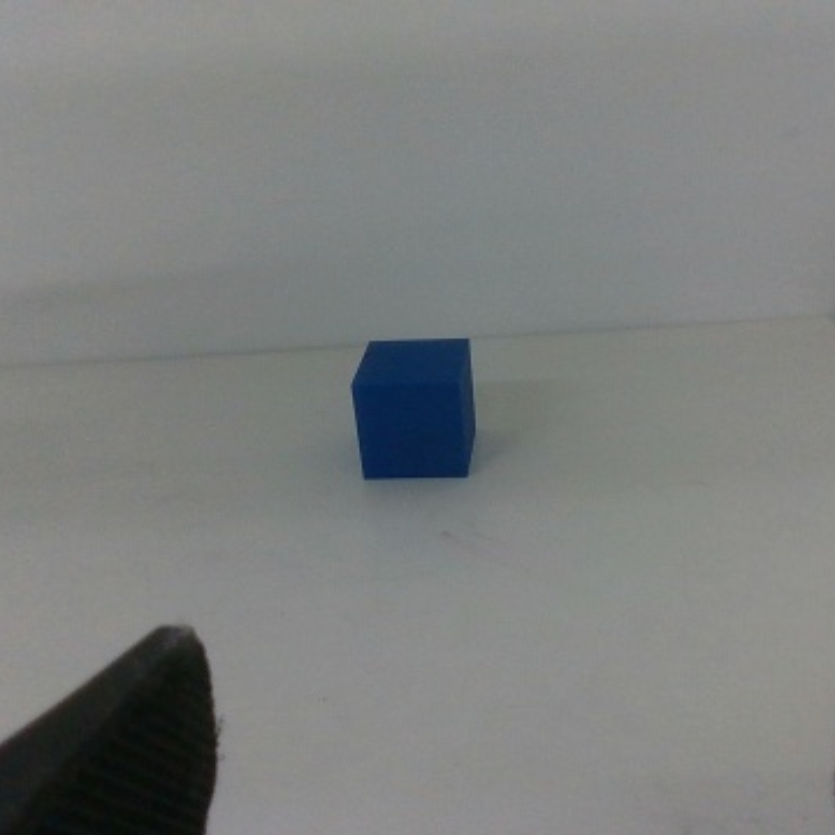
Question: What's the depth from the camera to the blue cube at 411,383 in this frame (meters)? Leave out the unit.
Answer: 0.47

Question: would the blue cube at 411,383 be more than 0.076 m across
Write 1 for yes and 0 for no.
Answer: 0

